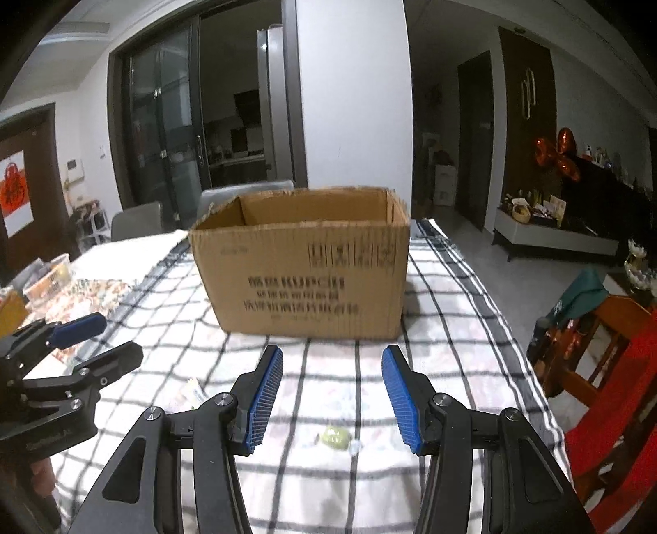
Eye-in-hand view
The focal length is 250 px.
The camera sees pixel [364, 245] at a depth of 0.226 m.
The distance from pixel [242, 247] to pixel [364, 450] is 0.224 m.
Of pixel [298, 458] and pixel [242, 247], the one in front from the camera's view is pixel [298, 458].
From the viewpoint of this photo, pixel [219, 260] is 0.252 m away.
